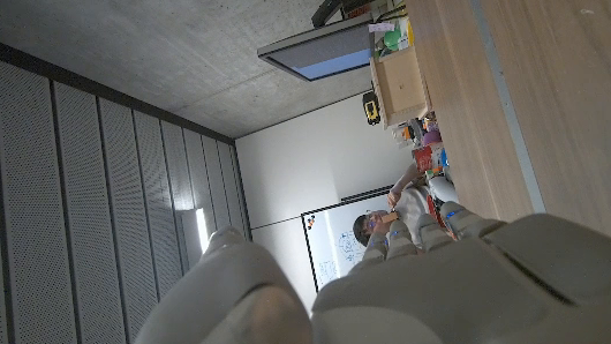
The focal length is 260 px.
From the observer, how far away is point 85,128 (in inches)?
57.66

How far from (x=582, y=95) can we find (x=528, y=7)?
0.235ft

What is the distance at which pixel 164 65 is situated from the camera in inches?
61.96

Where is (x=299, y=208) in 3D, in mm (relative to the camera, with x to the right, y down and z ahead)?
(-47, 317, 2365)

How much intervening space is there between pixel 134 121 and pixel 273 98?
95.6cm

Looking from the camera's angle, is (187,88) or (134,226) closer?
(134,226)

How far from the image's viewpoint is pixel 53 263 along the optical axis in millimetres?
1174

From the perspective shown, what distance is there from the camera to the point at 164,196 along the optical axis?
1.776 metres

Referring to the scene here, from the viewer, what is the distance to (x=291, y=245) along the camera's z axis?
236.7cm

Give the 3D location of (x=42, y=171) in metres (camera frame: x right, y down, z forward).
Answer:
(-1.159, 0.005, 1.243)

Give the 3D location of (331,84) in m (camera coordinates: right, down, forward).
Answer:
(0.223, -0.641, 2.118)

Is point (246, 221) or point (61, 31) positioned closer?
point (61, 31)

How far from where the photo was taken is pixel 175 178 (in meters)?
1.910

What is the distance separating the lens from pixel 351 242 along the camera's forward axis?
1973 millimetres

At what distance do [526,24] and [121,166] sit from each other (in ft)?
6.068

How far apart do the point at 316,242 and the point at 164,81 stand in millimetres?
1463

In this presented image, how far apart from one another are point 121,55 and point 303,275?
188.5cm

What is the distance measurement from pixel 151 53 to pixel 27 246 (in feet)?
3.198

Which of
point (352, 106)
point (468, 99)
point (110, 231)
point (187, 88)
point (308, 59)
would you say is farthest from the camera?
point (352, 106)

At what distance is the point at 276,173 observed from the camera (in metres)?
2.494

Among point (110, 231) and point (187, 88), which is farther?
point (187, 88)

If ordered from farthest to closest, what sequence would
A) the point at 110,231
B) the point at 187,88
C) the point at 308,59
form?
the point at 187,88 → the point at 110,231 → the point at 308,59

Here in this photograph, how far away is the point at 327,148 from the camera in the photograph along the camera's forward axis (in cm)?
233.5
